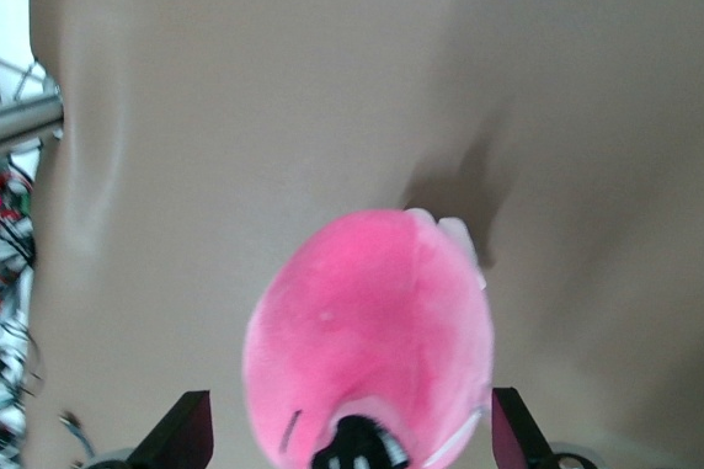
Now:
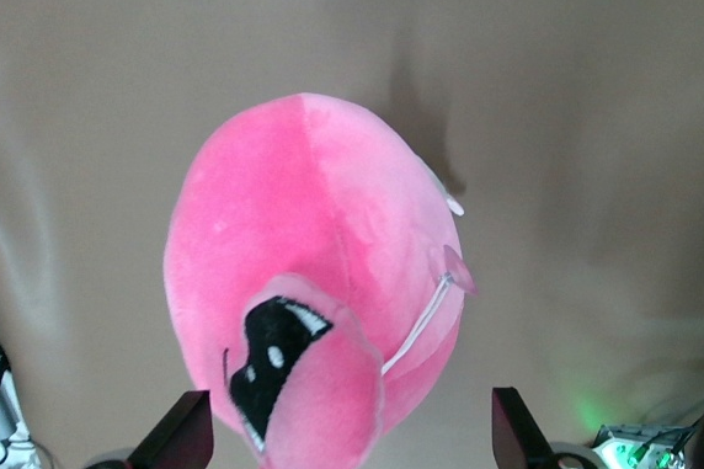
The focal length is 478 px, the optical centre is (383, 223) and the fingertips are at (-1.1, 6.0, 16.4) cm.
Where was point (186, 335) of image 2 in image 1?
[263, 379]
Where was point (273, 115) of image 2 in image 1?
[392, 237]
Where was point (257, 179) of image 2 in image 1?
[367, 290]
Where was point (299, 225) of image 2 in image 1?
[390, 344]
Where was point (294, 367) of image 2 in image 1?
out of view
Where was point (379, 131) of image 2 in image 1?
[468, 271]
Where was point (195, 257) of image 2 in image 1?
[296, 329]
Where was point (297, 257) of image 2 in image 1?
[380, 368]
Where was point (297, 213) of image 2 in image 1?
[390, 333]
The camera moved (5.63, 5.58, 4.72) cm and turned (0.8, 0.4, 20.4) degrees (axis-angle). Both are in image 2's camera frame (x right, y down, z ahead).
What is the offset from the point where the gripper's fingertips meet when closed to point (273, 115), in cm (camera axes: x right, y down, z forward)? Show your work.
Match in image 1: (392, 237)
Lens distortion: small
Without the rotation = (392, 237) rotated by (-0.8, -0.4, -20.4) degrees = (394, 240)
Shift in y = 240 − 115 = 125 px
Pixels from centre = 240 − 223 = 17 px
Depth = (focal length × move down − pixels from centre × move ahead) ÷ shift = (478 × 5.58 − 17 × 4.72) ÷ 125 = (2667.24 − 80.24) ÷ 125 = 2587 ÷ 125 = 20.7 cm
Right of the camera = (x − centre x) × depth ÷ focal length = (273 − 383) × 20.7 ÷ 478 = -4.8 cm
Down from the camera = (y − centre y) × depth ÷ focal length = (115 − 223) × 20.7 ÷ 478 = -4.7 cm
From the fingertips = (right, down, depth) − fingertips = (-4.8, -4.7, 20.7) − (-1.1, 6.0, 16.4) = (-3.7, -10.7, 4.3) cm
Between the fingers? no
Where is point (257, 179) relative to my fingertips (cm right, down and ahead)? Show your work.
Match in image 1: (367, 290)
Lens distortion: small
Without the rotation = (367, 290) rotated by (-0.8, -0.4, -20.4) degrees = (389, 299)
Shift in x = 389 − 257 = 132 px
Pixels from centre = 389 − 383 = 6 px
Depth = (focal length × move right − pixels from centre × move ahead) ÷ shift = (478 × 5.63 − 6 × 4.72) ÷ 132 = (2691.14 − 28.32) ÷ 132 = 2662.82 ÷ 132 = 20.2 cm
Right of the camera = (x − centre x) × depth ÷ focal length = (257 − 383) × 20.2 ÷ 478 = -5.3 cm
Down from the camera = (y − centre y) × depth ÷ focal length = (179 − 223) × 20.2 ÷ 478 = -1.9 cm
From the fingertips = (right, down, depth) − fingertips = (-5.3, -1.9, 20.2) − (-1.1, 6.0, 16.4) = (-4.2, -7.9, 3.8) cm
Between the fingers? no
